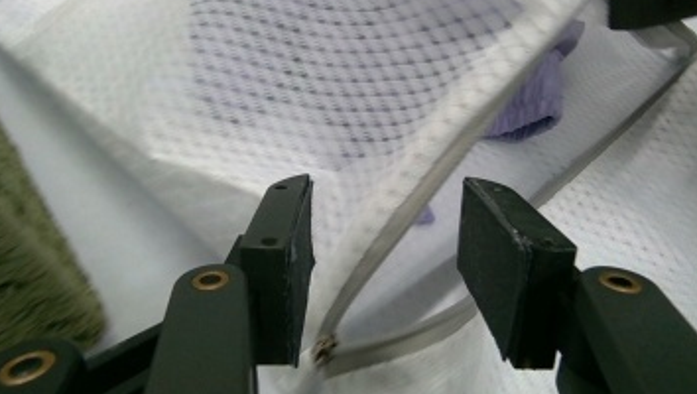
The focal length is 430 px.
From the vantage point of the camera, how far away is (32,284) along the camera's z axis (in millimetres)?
106

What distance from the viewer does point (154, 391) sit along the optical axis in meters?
0.050

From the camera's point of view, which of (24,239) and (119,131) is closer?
(24,239)

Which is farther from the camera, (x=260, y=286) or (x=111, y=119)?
(x=111, y=119)

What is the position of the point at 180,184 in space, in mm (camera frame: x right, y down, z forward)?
(-72, -5, 182)

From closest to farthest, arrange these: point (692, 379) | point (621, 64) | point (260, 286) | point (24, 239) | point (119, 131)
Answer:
point (692, 379) → point (260, 286) → point (24, 239) → point (119, 131) → point (621, 64)

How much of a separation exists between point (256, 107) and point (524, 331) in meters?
0.159

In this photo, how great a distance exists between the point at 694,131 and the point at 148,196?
294mm

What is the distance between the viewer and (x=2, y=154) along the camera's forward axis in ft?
0.501

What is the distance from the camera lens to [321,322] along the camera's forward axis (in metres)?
0.125

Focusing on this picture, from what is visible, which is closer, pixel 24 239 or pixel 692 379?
pixel 692 379

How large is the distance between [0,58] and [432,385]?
26.8 cm

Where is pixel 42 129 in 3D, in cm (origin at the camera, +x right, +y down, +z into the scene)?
(-14.4, -3.2, 19.8)

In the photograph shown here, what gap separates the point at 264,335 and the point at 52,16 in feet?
0.857

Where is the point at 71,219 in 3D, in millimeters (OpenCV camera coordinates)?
(-112, 9, 171)

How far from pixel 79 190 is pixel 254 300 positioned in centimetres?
14.4

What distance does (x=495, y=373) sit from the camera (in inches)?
5.90

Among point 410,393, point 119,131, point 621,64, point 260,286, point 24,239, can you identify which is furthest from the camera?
point 621,64

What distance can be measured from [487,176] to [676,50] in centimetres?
19.9

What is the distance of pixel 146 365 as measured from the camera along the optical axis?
0.068m

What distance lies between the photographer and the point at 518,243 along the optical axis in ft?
0.249

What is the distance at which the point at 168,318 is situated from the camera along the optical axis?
6.3 centimetres

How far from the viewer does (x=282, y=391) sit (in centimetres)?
13.2
